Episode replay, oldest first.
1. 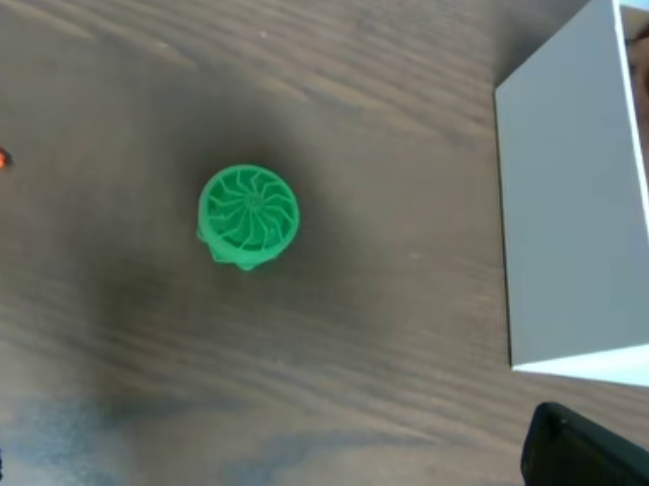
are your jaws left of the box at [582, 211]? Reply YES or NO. YES
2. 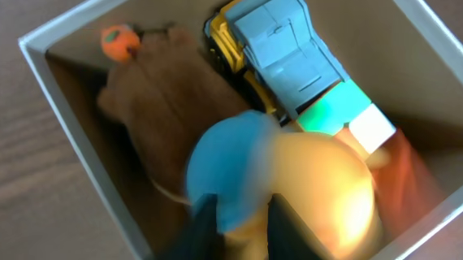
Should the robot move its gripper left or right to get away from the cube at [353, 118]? left
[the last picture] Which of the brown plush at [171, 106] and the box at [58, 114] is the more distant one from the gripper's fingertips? the box
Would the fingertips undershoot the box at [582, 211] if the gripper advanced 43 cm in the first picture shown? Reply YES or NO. NO
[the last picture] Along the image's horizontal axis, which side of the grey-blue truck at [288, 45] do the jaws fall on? left
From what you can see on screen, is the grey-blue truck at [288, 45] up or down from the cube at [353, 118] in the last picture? up
